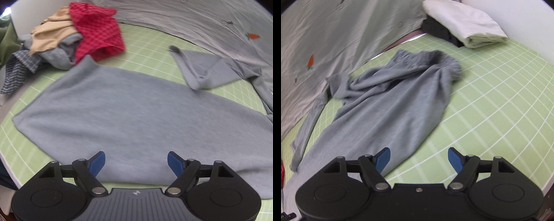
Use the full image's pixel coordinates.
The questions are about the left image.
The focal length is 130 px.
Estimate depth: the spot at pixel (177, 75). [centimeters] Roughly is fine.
28 cm

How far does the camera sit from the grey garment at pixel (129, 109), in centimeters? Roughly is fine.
22 cm

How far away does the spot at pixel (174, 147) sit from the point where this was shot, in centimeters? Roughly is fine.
19 cm

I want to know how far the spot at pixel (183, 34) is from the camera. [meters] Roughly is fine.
0.42 m

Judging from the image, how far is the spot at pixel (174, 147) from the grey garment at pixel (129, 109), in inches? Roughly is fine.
4 in

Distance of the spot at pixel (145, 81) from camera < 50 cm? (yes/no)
Yes

